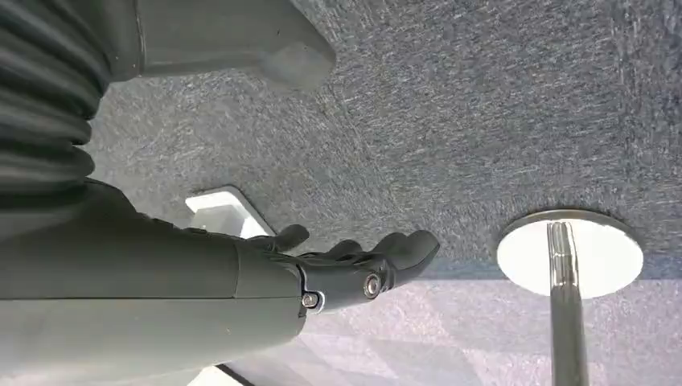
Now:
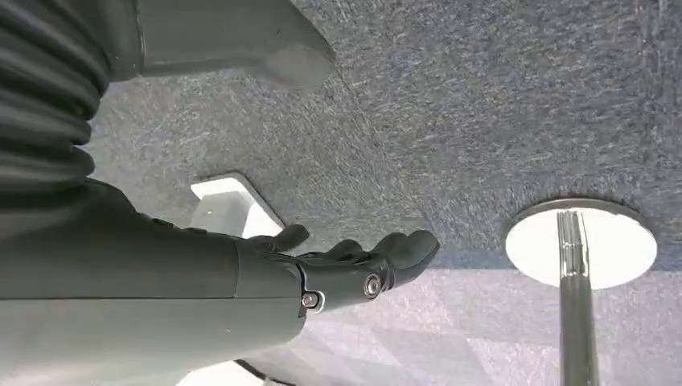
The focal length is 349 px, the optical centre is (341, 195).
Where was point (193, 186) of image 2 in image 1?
[187, 200]
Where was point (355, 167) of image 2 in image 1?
[347, 181]
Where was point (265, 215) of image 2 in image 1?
[260, 229]
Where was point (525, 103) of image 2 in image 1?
[511, 118]
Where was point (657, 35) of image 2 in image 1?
[633, 54]
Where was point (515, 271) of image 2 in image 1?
[507, 281]
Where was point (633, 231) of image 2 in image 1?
[620, 241]
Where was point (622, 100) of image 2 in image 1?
[603, 115]
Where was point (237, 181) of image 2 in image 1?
[231, 195]
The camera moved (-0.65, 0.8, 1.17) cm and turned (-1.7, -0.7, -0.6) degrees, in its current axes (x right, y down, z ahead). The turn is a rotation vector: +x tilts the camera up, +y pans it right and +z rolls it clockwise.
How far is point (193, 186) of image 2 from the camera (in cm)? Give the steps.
In image 1: (187, 200)
Lens distortion: small
Without the rotation = (187, 200) rotated by (1.7, 0.7, 0.6) degrees = (192, 188)
Parallax in y = 188 - 186 = 2 px, too small to triangulate
Depth by eye: about 124.5 cm
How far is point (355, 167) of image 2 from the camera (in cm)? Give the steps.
In image 1: (347, 181)
Lens distortion: small
Without the rotation = (347, 181) rotated by (1.7, 0.7, 0.6) degrees = (351, 171)
Parallax in x = 351 - 355 = -4 px, too small to triangulate
Depth by eye: about 93.2 cm
